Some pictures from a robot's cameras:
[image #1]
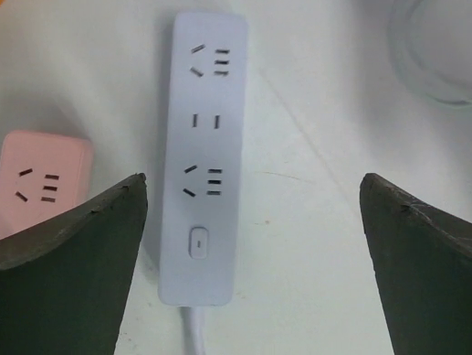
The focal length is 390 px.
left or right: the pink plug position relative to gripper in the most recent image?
left
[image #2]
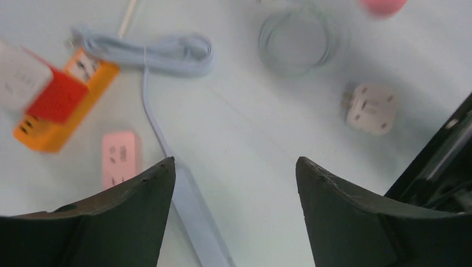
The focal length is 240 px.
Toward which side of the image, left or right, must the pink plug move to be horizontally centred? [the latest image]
right
